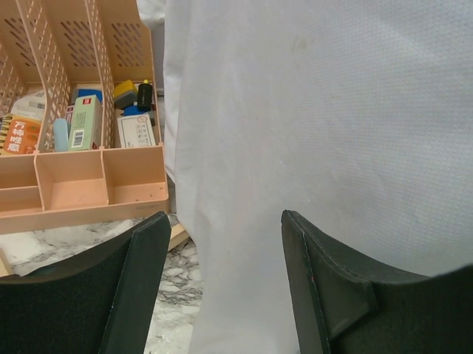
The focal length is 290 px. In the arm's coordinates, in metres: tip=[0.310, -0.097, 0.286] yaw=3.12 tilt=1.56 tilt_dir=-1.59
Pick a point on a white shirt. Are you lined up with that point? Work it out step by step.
White shirt: at (333, 111)
Spot straight below the gripper: (203, 316)
Offset right in the picture ≈ 0.052 m
Offset up in the picture ≈ 0.045 m
Picture right, in the arm's axes = (cos(yaw), sin(yaw)) = (cos(3.12), sin(3.12)) = (-1.000, 0.022)
Picture up, in the arm's axes = (-sin(yaw), cos(yaw)) = (-0.022, -1.000)
Move = offset right × picture right + offset up × picture up = 0.052 × (-1.000, 0.022) + 0.045 × (-0.022, -1.000) = (-0.053, -0.044) m
Goal = tip + move = (0.310, -0.097) + (-0.053, -0.044) = (0.257, -0.141) m
Length of the move = √((-0.053)² + (-0.044)²) = 0.069 m
Lined up (within 0.02 m)? 0.069 ≥ 0.02, so no
